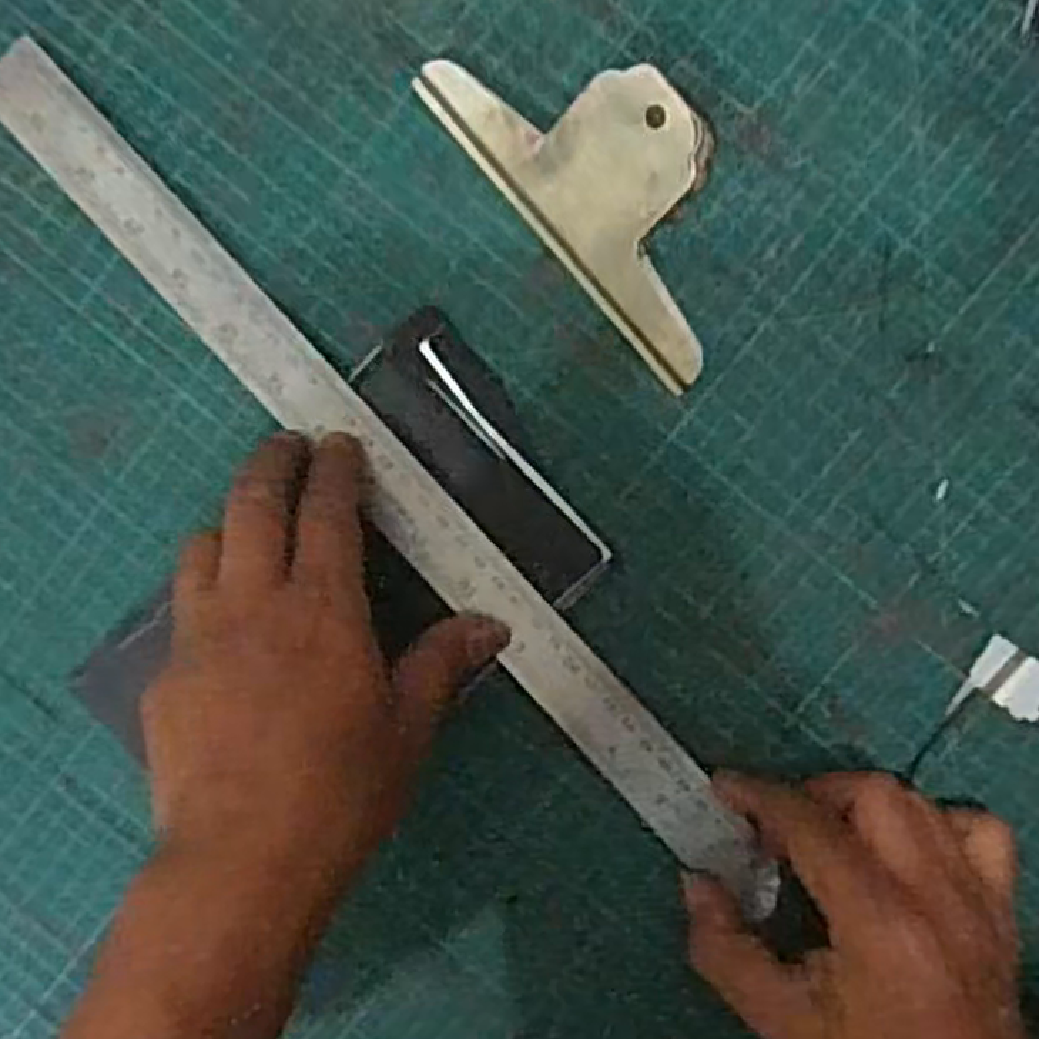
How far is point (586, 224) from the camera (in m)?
0.352
